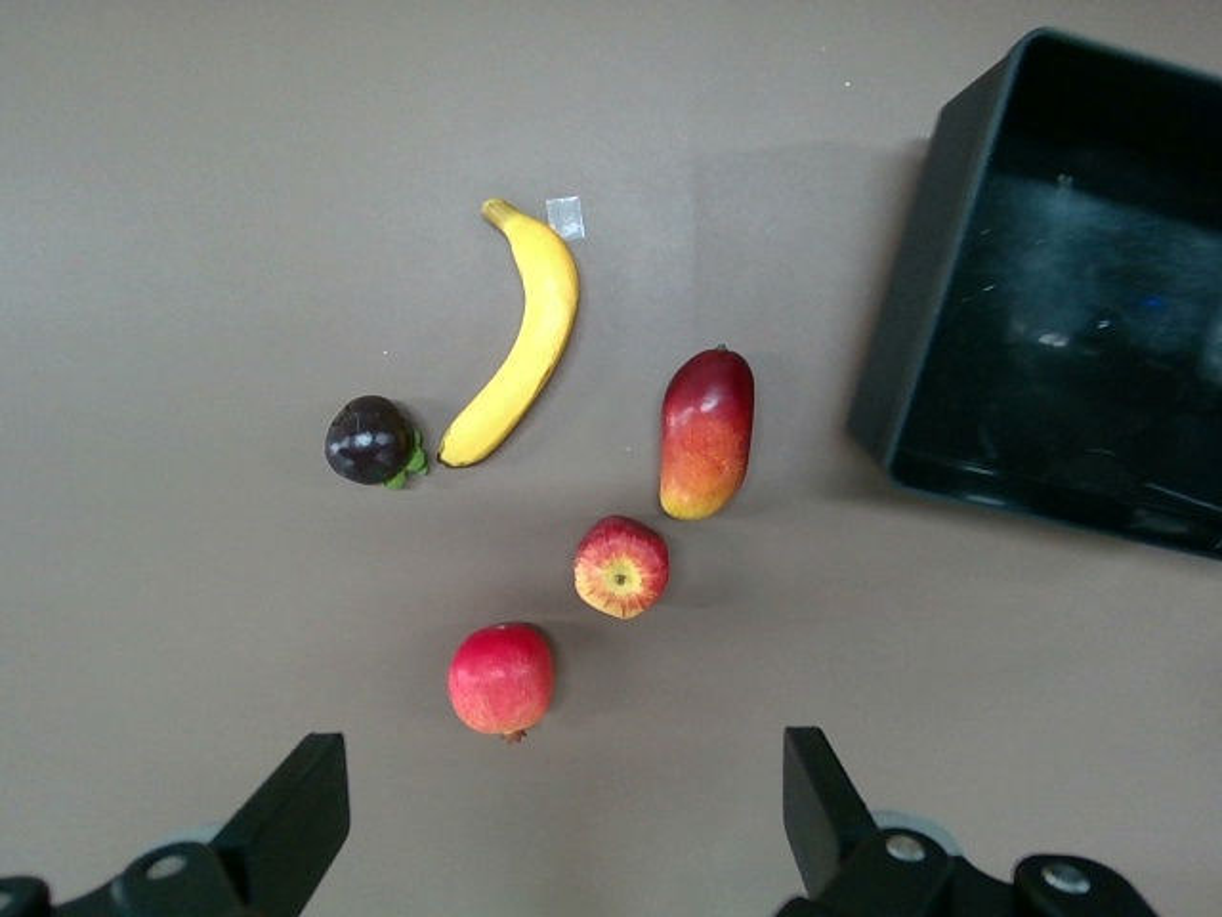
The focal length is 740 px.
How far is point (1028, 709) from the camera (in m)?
0.583
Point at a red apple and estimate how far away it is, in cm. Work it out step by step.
Position in the image: (621, 564)
Endpoints: (599, 610), (643, 523)
Span in pixels = √((643 - 599)² + (610 - 523)²) = 97 px
Actual span ≈ 6.8 cm
Depth = focal length × actual span / span in pixels = 740 × 6.8 / 97 = 51.9 cm
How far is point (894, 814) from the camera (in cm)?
59.5
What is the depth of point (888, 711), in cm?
58.6
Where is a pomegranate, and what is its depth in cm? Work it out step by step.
Position in the image: (503, 673)
Endpoints: (501, 623), (501, 734)
Span in pixels = 734 - 623 = 111 px
Actual span ≈ 7.8 cm
Depth = focal length × actual span / span in pixels = 740 × 7.8 / 111 = 52.0 cm
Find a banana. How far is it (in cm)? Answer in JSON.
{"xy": [503, 402], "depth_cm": 51.5}
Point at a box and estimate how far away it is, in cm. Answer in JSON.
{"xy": [1041, 381], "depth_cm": 53.9}
